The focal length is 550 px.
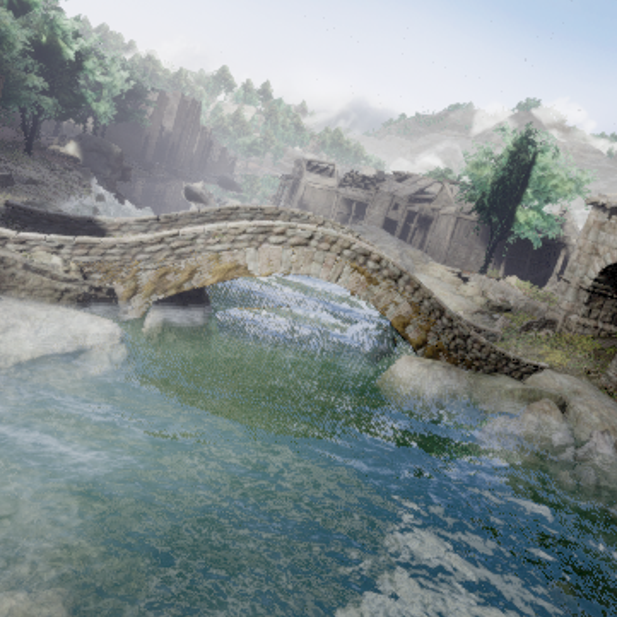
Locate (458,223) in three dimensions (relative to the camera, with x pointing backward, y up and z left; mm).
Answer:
(-49893, 8173, -14421)

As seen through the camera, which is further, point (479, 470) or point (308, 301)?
point (308, 301)

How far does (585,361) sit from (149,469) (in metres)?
18.4

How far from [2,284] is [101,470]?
645cm

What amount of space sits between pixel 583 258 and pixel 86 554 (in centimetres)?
2434

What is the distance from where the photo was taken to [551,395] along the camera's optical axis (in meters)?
18.7

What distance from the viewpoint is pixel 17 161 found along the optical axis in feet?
122

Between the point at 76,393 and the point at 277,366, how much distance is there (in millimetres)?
7110

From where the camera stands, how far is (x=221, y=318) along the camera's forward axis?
23.3 m

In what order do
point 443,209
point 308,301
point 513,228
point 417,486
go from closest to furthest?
point 417,486 < point 308,301 < point 513,228 < point 443,209

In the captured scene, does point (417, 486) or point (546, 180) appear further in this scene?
point (546, 180)

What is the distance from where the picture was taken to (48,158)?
48.7 meters

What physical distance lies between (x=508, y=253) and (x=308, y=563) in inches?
1693

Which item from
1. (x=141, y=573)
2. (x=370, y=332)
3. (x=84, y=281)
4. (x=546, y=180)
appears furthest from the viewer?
(x=546, y=180)

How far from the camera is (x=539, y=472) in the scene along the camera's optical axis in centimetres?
1520

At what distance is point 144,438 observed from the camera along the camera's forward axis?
531 inches

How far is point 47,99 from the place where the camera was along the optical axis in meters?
32.4

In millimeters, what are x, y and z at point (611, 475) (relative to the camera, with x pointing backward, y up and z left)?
(-15043, -4712, -8595)

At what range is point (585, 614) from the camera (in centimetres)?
1052

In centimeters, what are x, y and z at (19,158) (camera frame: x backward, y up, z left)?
(-3840, 1018, 1867)

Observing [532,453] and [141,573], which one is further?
[532,453]

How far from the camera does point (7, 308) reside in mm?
15005

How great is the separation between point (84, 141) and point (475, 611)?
55616mm
